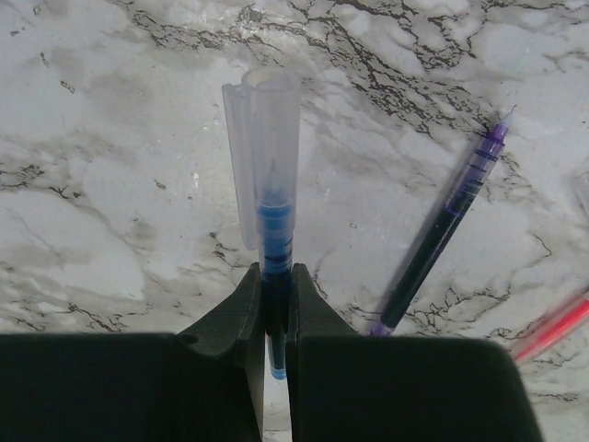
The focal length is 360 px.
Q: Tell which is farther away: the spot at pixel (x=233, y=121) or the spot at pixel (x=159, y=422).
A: the spot at pixel (x=233, y=121)
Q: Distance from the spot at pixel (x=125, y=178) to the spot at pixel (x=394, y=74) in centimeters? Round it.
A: approximately 12 centimeters
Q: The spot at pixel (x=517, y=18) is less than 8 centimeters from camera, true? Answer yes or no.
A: no
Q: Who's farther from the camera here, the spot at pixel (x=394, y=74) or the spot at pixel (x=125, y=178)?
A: the spot at pixel (x=125, y=178)
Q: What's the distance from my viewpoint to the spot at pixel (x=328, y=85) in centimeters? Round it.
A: approximately 15 centimeters
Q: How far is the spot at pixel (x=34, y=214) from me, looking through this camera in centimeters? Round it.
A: approximately 17 centimeters
